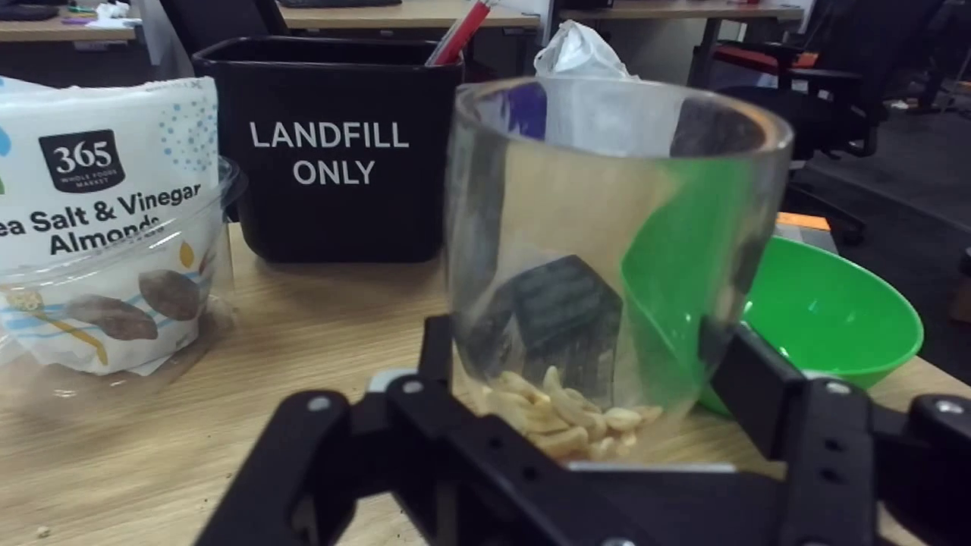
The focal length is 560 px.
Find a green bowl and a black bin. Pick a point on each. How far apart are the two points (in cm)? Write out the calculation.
Green bowl: pixel (841, 311), depth: about 34.5 cm
Black bin: pixel (334, 212), depth: about 43.4 cm
Difference in the image plane: about 34.6 cm
Depth difference = 43.4 - 34.5 = 8.9 cm
Total distance = sqrt(difference in the image plane^2 + depth difference^2) = sqrt(34.6^2 + 8.9^2) = 35.7 cm
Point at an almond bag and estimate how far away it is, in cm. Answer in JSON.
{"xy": [106, 189], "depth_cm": 29.7}
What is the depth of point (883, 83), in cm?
220.5
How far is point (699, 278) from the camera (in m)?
0.116
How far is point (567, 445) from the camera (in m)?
0.140
